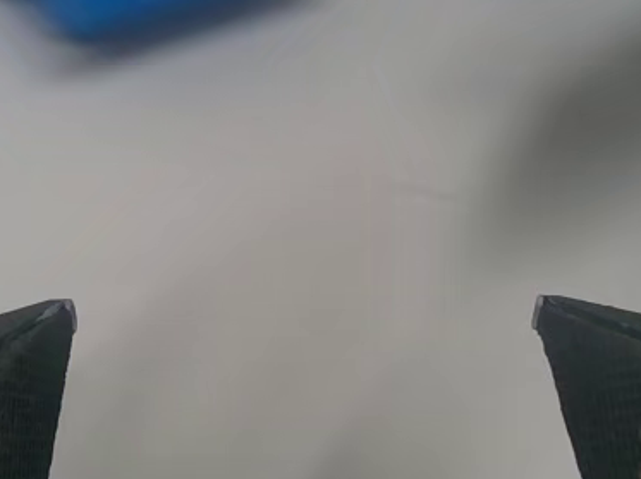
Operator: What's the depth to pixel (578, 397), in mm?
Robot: 95 mm
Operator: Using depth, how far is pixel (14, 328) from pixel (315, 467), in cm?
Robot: 8.8 cm
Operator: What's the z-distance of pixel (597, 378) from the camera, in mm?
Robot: 90 mm
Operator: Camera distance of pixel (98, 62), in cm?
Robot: 22.2 cm
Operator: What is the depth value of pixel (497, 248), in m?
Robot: 0.218 m
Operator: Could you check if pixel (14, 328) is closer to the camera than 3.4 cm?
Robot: Nope
